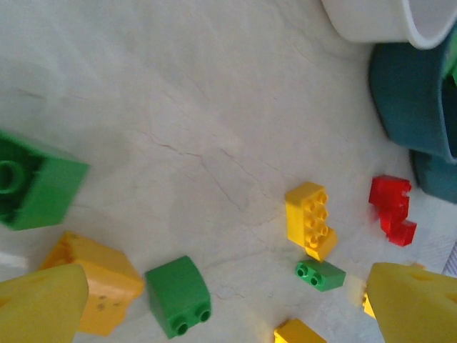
Question: If a robot cleared objects in order of distance from the camera, nearest first, would the green lego located at (180, 300) be cleared before the green brick located at (323, 275)?
Answer: yes

Question: Subtracting the camera distance of the green lego located at (180, 300) from that of the yellow brick located at (294, 331), is the result negative or positive?
Answer: positive

Question: If the arm picks up the green lego located at (180, 300) and sets it down on the green brick located at (323, 275), is its sideways motion in the image leftward?
Answer: no

Question: If I drag the green lego located at (180, 300) straight away from the yellow brick located at (294, 331), which way does it move in the image, left or right?
Answer: left

Question: Would someone who claims the green brick located at (323, 275) lies left of the image centre be mistaken?
Answer: yes

